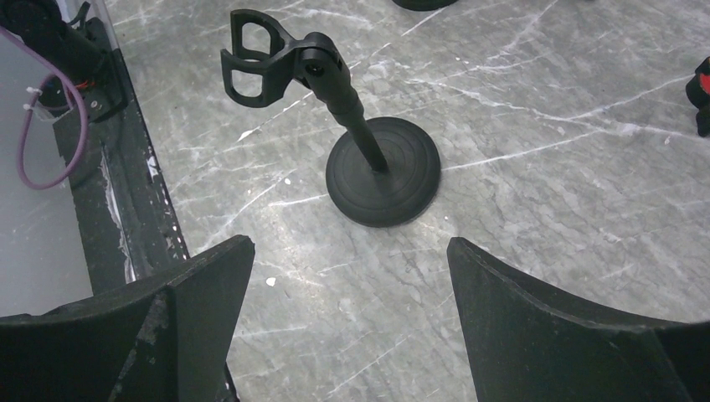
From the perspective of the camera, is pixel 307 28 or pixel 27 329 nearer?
pixel 27 329

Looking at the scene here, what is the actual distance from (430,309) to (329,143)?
0.658 ft

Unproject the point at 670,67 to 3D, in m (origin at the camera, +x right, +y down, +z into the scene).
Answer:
(0.288, -0.123, 0.335)

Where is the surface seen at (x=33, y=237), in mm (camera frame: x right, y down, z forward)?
(-414, 48, 454)

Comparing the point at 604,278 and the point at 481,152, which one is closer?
the point at 604,278

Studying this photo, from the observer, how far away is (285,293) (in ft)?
1.161

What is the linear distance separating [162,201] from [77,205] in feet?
0.413

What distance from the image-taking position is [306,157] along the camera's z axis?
1.307ft

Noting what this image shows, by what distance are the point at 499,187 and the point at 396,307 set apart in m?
0.146

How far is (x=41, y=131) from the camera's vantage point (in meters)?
0.516

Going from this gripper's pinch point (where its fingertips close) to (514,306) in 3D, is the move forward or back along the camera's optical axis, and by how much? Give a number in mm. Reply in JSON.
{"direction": "back", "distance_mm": 65}

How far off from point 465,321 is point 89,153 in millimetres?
542

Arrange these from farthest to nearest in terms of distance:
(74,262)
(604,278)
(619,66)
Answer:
(74,262) > (619,66) > (604,278)

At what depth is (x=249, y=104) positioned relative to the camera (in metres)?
0.227

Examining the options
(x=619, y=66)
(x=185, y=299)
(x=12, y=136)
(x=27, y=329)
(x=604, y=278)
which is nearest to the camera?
(x=27, y=329)

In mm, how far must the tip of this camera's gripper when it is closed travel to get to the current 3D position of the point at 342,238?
211

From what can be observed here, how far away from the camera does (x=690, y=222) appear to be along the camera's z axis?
0.291 meters

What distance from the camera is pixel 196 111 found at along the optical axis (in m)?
0.461

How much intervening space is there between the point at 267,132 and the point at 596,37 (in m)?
0.362

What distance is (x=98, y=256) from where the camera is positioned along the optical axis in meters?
0.418

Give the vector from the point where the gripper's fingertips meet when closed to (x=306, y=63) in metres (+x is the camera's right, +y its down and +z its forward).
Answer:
(-0.024, -0.094, 0.051)

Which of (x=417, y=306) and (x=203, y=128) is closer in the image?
(x=417, y=306)

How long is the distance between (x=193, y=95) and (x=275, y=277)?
274mm

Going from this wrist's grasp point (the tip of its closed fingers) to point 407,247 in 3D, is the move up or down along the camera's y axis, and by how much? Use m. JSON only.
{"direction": "down", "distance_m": 0.026}

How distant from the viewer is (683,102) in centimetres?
32.3

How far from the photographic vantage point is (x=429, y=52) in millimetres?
405

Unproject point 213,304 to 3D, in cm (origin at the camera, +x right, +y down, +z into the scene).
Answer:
(-4.6, 3.3, 11.3)
